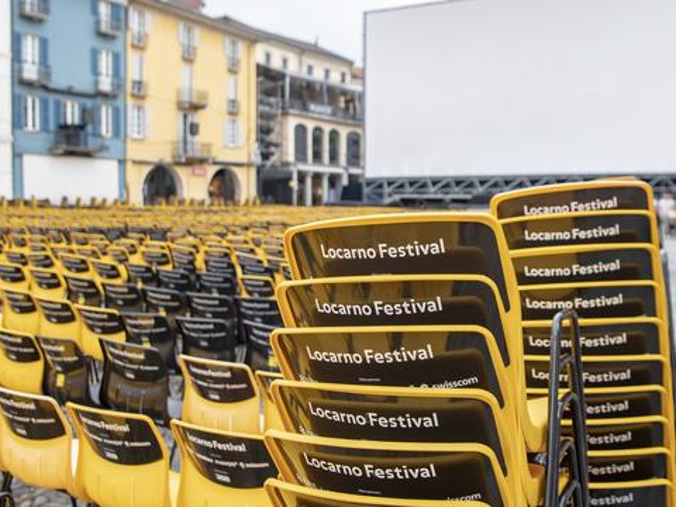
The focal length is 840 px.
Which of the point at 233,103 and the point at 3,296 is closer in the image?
the point at 3,296

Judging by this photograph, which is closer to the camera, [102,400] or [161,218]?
[102,400]

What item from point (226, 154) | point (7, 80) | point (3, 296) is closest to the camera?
point (3, 296)

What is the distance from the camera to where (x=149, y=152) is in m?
38.1

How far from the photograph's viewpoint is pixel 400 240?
70.6 inches

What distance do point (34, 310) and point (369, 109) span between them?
77.9ft

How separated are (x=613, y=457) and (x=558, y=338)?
0.87 metres

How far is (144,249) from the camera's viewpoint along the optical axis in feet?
30.0

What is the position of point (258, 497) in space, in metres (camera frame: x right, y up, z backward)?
(-0.26, -0.80, -2.73)

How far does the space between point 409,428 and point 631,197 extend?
1.26 metres

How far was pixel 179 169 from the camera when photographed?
3962cm

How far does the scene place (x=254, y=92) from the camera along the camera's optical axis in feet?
146

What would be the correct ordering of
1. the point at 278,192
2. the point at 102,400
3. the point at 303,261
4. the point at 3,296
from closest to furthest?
the point at 303,261 → the point at 102,400 → the point at 3,296 → the point at 278,192

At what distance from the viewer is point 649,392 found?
99.9 inches

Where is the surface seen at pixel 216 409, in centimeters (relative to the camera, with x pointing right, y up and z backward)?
(-56, -71, -384)

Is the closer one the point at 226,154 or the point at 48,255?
the point at 48,255

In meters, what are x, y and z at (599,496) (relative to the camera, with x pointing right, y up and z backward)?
(0.79, -0.74, -2.57)

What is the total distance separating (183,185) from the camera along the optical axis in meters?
39.8

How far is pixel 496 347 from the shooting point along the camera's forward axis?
5.58 ft

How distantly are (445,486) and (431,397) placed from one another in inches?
7.0

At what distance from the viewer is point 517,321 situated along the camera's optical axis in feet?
5.86

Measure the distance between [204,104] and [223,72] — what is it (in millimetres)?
2830

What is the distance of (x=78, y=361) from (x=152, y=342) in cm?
87
